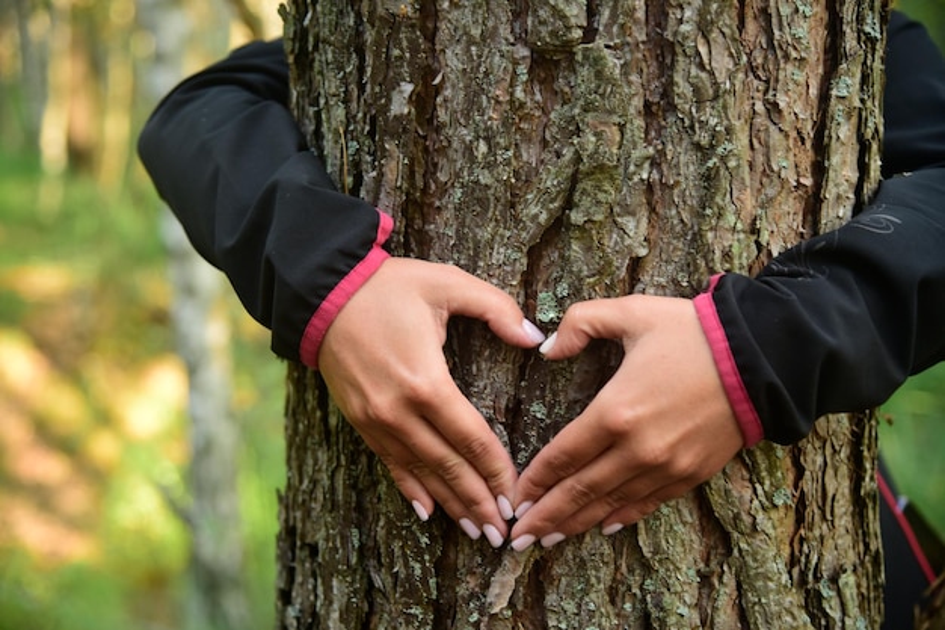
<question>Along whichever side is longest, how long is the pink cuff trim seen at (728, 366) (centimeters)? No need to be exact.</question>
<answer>9 centimeters</answer>
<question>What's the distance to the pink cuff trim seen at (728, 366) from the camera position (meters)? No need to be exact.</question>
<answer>0.73 meters</answer>
